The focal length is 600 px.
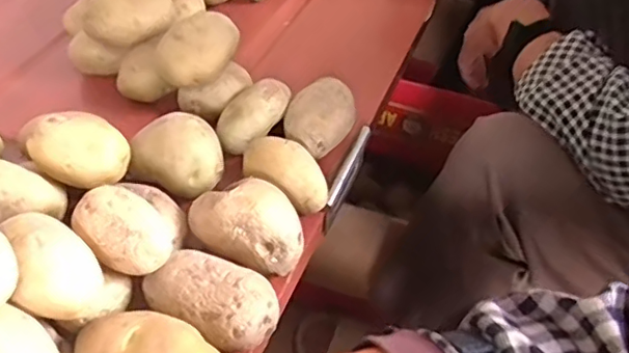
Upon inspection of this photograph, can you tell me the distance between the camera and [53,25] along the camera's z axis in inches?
24.73

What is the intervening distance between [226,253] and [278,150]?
9.4 centimetres

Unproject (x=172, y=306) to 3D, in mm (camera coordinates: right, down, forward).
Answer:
(-92, 85, 393)

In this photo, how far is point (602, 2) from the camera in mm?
677

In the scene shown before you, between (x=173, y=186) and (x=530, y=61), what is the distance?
0.331 meters

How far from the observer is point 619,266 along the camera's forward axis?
1.671ft

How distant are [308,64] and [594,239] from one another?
0.414 meters

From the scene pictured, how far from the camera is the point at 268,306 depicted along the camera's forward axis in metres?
0.400

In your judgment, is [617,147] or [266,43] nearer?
[617,147]

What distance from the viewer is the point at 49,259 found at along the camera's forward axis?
0.350 metres

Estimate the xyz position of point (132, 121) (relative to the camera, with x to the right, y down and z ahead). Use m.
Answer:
(-0.171, -0.051, 0.564)

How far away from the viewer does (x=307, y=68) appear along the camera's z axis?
30.56 inches

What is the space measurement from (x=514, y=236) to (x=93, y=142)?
13.54 inches

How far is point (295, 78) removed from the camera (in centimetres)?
78.6

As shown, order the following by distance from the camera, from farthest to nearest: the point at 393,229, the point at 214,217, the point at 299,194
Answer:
1. the point at 393,229
2. the point at 299,194
3. the point at 214,217

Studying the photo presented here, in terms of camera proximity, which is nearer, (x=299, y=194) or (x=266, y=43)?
(x=299, y=194)

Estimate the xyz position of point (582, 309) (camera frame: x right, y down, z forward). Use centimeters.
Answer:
(14.2, 7.0, 31.8)

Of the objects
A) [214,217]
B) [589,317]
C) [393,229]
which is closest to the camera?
[589,317]

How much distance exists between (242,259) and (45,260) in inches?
5.34

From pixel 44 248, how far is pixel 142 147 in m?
0.144

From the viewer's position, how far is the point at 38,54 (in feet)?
1.976

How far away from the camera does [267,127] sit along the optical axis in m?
0.515
